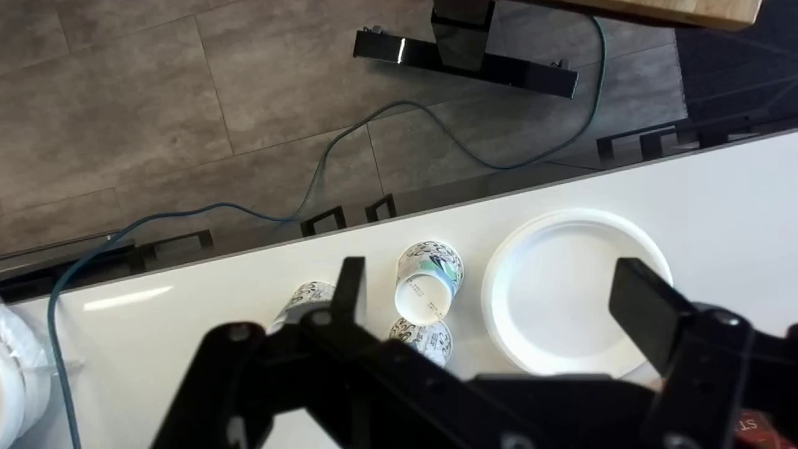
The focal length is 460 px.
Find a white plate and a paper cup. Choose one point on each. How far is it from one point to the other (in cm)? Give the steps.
White plate: pixel (555, 331), depth ≈ 58.6 cm
Paper cup: pixel (427, 338), depth ≈ 59.1 cm
Offset across the image ≈ 16.4 cm
Depth offset = 59.1 - 58.6 = 0.5 cm
Distance = √(offset across the image² + depth offset²) = √(16.4² + 0.5²) = 16.4 cm
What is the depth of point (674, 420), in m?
0.074
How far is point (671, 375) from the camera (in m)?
0.089
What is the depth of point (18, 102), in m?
1.602
